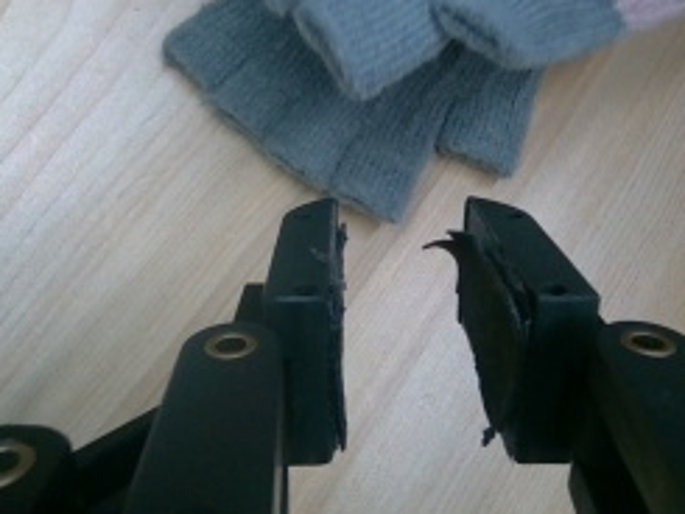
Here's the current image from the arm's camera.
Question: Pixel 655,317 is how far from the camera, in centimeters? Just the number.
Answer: 21

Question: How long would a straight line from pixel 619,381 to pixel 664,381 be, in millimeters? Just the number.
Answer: 5

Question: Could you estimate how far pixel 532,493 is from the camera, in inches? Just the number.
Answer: 7

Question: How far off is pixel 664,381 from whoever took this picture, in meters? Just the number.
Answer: 0.07

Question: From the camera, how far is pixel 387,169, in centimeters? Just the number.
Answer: 20

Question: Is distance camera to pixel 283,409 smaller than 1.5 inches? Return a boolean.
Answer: false

